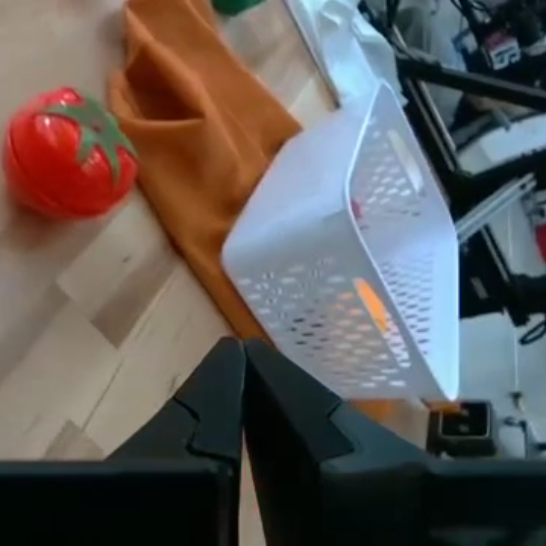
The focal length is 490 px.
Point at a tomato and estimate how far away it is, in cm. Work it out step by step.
Position in the image: (70, 152)
Opposite edges: (30, 103), (98, 214)
Size in the image = √((98 − 30)² + (214 − 103)²) = 130 px
Actual size ≈ 5.0 cm
Distance from the camera = focal length × actual size ÷ size in the image = 490 × 5.0 ÷ 130 = 18.8 cm
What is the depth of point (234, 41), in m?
0.393
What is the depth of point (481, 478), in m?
0.035
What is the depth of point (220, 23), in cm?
38.6
